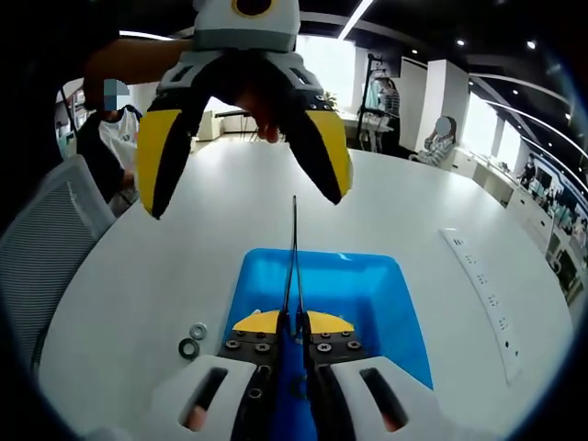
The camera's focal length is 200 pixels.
Camera-to-spot at pixel x=215, y=122 range, in millimetres? Digits only.
3458
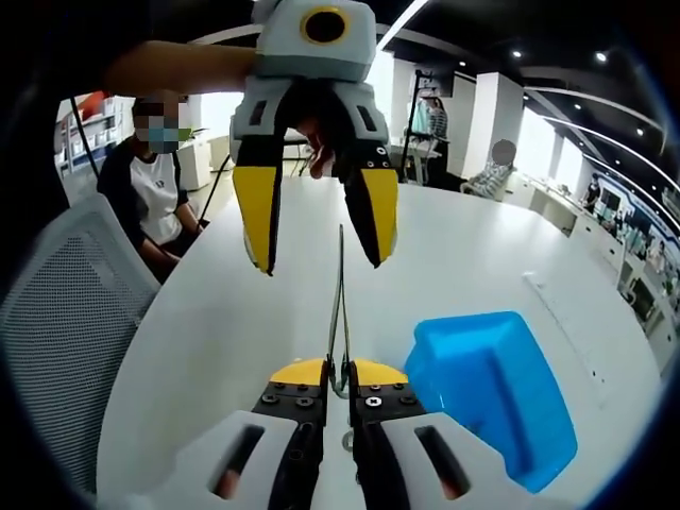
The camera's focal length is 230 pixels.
Camera-to-spot at pixel x=294, y=186 range, in millimetres? Digits only.
552
